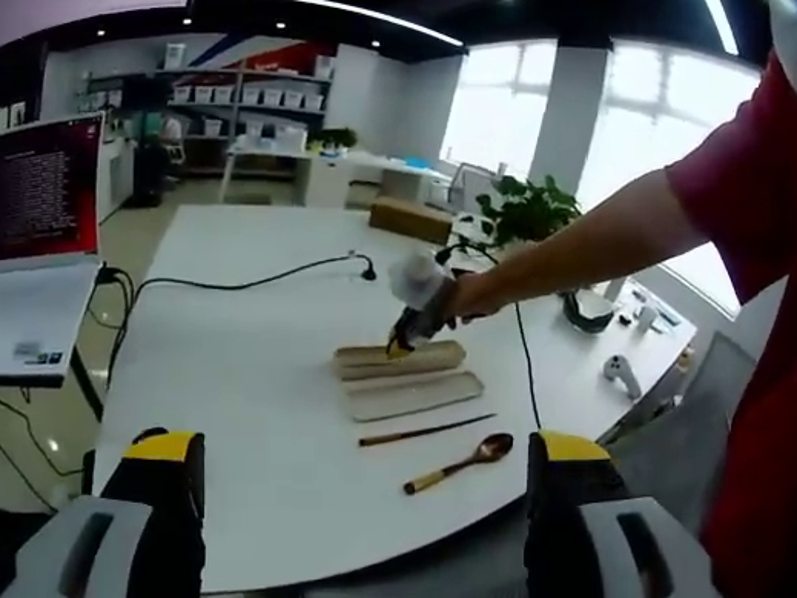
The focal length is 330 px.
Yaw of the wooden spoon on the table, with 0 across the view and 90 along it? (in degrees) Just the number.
32
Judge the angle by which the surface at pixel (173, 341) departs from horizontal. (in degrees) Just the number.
0
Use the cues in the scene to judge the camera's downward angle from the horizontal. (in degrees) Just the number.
28
